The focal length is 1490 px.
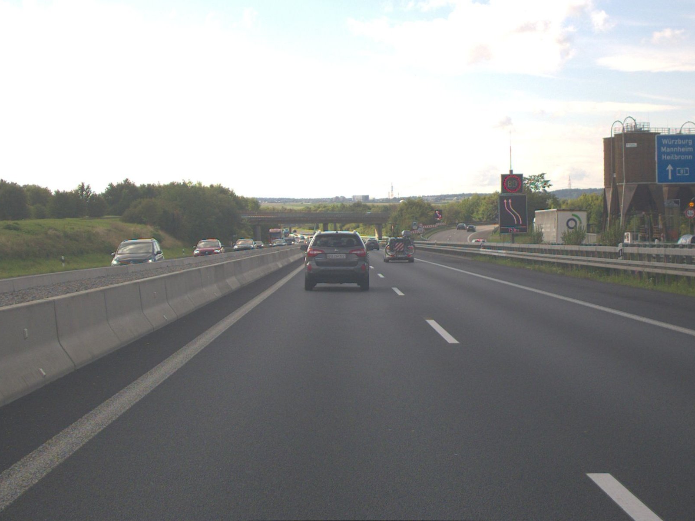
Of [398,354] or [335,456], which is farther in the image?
[398,354]

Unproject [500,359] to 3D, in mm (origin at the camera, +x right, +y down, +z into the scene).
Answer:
(1907, 1222, 18534)

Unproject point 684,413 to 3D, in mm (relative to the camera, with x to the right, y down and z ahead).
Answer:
(2922, 1317, 12876)

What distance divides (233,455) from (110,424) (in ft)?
6.31

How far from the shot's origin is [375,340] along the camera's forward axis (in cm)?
2197

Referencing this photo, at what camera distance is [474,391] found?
1475cm

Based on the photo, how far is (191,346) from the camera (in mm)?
20575

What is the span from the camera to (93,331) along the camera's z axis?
1802cm

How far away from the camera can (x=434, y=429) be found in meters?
11.9

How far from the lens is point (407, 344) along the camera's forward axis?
68.8ft

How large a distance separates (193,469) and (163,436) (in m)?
1.72

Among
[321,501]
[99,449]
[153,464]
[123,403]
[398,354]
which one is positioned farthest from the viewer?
[398,354]

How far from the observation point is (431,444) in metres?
10.9

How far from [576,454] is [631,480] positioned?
109 centimetres

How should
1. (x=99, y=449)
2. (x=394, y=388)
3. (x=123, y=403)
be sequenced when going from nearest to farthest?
(x=99, y=449)
(x=123, y=403)
(x=394, y=388)

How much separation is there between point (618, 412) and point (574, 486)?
3.79m

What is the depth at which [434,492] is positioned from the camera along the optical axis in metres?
9.02

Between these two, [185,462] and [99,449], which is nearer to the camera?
[185,462]

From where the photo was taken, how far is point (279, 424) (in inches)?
481

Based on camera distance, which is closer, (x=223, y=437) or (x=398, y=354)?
(x=223, y=437)

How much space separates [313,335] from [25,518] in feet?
49.1

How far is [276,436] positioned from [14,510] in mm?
3464

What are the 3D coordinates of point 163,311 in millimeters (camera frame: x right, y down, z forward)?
(-3040, 835, 24694)
